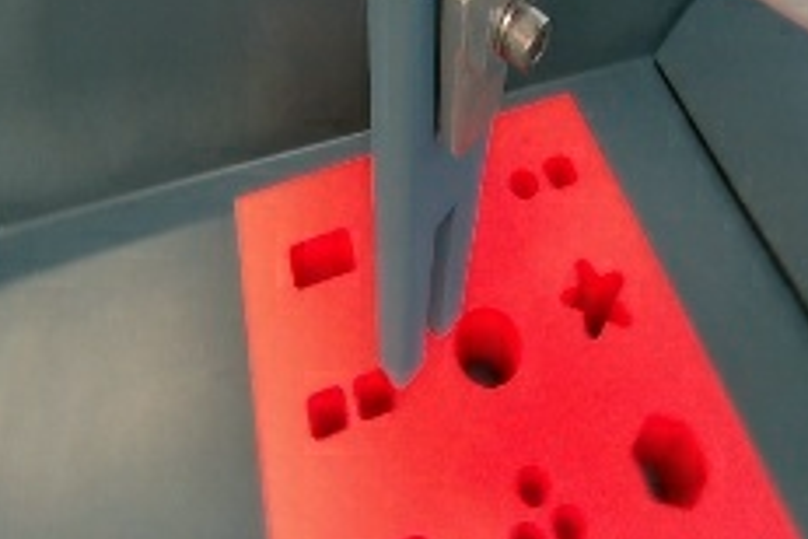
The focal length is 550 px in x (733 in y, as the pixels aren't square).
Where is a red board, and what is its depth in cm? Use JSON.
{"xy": [571, 467], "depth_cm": 26.0}
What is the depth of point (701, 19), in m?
0.426
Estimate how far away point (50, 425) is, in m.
0.324
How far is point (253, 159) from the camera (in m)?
0.416
